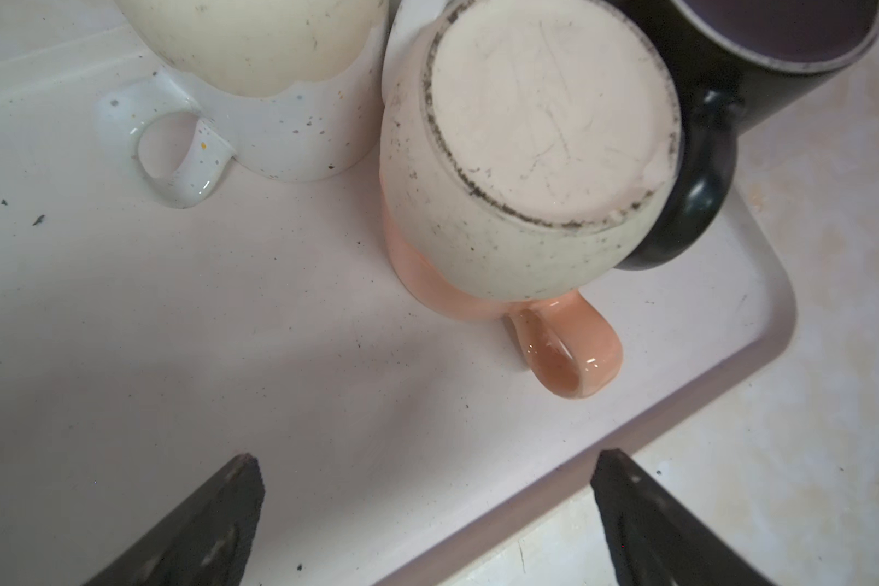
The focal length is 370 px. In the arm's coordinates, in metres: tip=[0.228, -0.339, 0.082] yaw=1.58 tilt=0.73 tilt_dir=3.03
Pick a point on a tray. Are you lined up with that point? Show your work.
Tray: pixel (123, 327)
Spot straight below the gripper: (405, 436)
Offset right in the picture ≈ -0.122 m
Offset up in the picture ≈ 0.043 m
Picture right, in the arm's axes = (cos(yaw), sin(yaw)) = (cos(1.58), sin(1.58)) = (-0.009, 1.000)
Picture up, in the arm's axes = (-sin(yaw), cos(yaw)) = (-1.000, -0.009)
Move = offset right * picture right + offset up * picture up = -0.122 * (-0.009, 1.000) + 0.043 * (-1.000, -0.009) = (-0.042, -0.122) m
New position = tip + move = (0.228, -0.339) + (-0.042, -0.122) = (0.186, -0.461) m
Length of the move = sqrt((-0.042)^2 + (-0.122)^2) = 0.129 m
Lined up (within 0.02 m)? 0.129 >= 0.02, so no
